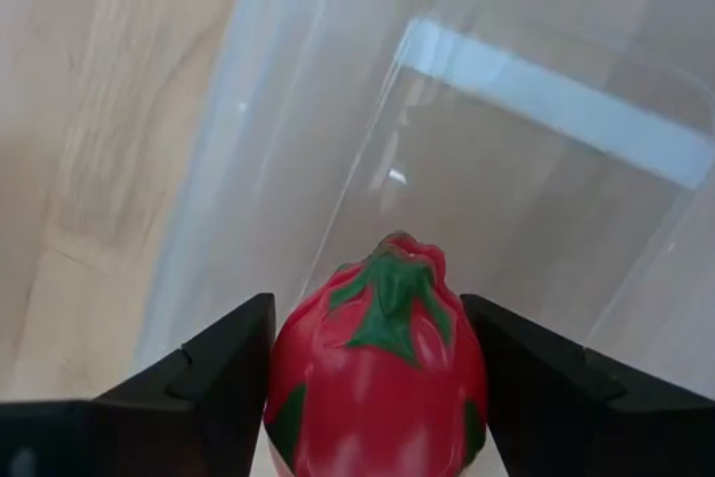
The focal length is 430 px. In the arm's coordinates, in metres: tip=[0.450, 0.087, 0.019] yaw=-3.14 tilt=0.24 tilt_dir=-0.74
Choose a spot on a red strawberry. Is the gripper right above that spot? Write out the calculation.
Red strawberry: pixel (378, 371)
Spot straight below the gripper: (372, 316)
Gap right in the picture ≈ 0.005 m
Gap up in the picture ≈ 0.004 m
Picture right, in the arm's axes = (cos(yaw), sin(yaw)) = (cos(-3.14), sin(-3.14)) = (-1.000, -0.002)
Picture up, in the arm's axes = (-sin(yaw), cos(yaw)) = (0.002, -1.000)
Move = gap right * picture right + gap up * picture up = 0.005 * (-1.000, -0.002) + 0.004 * (0.002, -1.000) = (-0.005, -0.004) m
New position = tip + move = (0.450, 0.087) + (-0.005, -0.004) = (0.445, 0.083) m
Length of the move = sqrt((-0.005)^2 + (-0.004)^2) = 0.006 m
Lined up (within 0.02 m)? 0.006 < 0.02, so yes
